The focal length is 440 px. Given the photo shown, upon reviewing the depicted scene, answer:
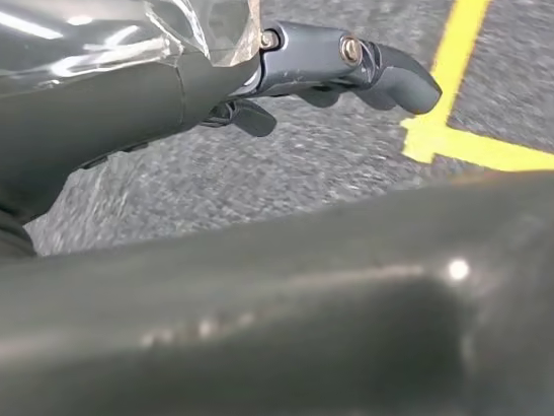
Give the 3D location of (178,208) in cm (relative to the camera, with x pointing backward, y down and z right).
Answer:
(-57.9, 0.1, -12.3)

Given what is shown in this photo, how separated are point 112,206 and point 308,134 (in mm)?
283

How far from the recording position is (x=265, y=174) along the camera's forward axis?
21.37 inches

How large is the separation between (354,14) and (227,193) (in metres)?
0.27

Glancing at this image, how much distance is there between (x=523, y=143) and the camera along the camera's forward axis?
17.40 inches

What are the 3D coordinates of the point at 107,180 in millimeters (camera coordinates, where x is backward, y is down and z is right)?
(-622, -38, -226)

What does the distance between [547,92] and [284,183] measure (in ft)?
1.03

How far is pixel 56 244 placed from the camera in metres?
0.64

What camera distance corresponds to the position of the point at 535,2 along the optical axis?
45.1 cm

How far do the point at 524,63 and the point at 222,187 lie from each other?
1.251 feet

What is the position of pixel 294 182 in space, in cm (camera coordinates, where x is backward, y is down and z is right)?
(-52.9, -3.1, 2.2)

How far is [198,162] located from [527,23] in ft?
1.39

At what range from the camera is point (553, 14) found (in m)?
0.44

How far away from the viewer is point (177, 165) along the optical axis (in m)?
0.59

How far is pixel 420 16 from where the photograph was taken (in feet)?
1.62

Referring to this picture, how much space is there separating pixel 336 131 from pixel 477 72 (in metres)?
0.17

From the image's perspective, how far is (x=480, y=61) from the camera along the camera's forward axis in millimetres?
466

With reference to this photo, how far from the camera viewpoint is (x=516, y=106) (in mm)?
447
